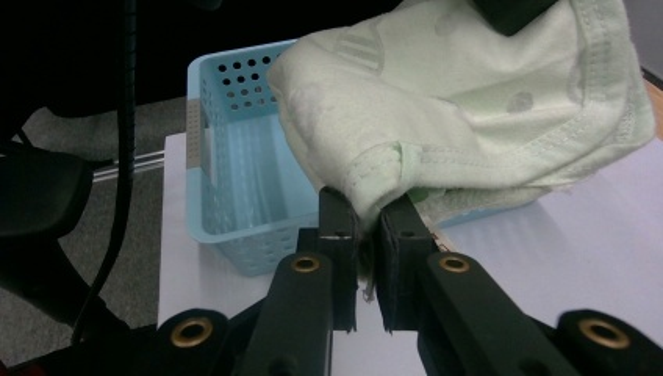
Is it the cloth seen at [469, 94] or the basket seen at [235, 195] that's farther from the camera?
the basket
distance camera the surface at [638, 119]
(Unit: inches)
~3.9 inches
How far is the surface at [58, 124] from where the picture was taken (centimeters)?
~142.7 centimeters
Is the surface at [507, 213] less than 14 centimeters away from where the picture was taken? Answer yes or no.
no
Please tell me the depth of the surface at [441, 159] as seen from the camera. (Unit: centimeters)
~9.8 centimeters
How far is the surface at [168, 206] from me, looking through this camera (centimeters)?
~32.9 centimeters
